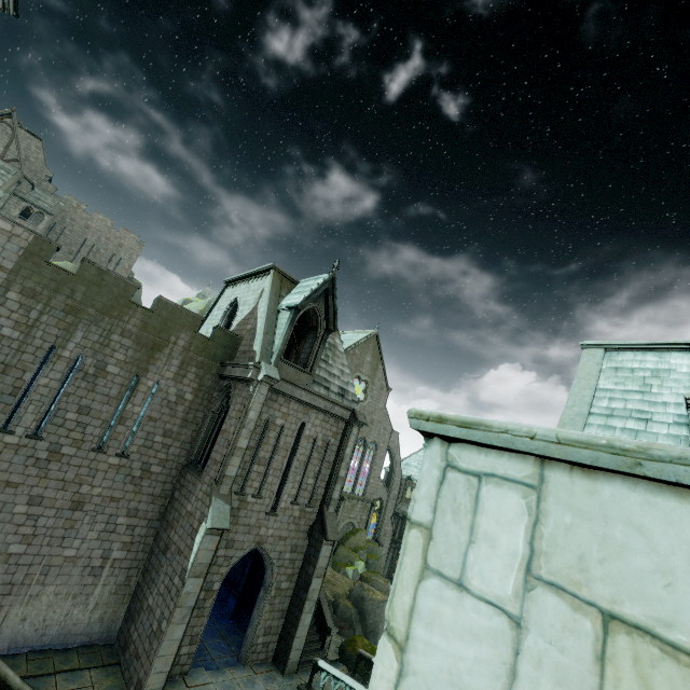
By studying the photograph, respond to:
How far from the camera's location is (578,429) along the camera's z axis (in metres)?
11.8

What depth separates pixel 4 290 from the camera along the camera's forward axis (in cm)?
1302

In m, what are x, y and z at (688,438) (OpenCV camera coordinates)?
(10.12, 2.75, 10.17)

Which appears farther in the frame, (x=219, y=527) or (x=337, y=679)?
(x=337, y=679)

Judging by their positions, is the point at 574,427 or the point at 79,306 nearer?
the point at 574,427

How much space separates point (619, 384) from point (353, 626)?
20736 mm

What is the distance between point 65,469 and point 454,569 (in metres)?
18.1

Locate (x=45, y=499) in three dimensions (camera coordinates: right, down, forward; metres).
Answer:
(-11.79, 6.10, 13.59)

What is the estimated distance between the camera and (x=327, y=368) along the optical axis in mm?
20047

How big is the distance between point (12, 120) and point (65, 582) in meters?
47.6

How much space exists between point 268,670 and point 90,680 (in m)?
7.37

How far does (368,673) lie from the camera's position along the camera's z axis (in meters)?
16.8

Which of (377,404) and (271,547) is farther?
(377,404)

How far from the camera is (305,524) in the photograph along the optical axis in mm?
18266

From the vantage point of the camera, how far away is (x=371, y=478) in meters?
44.5

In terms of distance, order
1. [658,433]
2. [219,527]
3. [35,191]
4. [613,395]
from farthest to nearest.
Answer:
[35,191] → [219,527] → [613,395] → [658,433]

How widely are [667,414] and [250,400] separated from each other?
607 inches

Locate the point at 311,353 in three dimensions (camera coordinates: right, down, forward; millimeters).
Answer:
(-1844, 439, 18734)

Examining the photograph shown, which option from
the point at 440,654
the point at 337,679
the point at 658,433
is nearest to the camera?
the point at 440,654

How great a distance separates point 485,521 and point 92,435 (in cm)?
1806

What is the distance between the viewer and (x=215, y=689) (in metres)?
14.0

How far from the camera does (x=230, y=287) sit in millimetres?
23719

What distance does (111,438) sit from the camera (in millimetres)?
15297
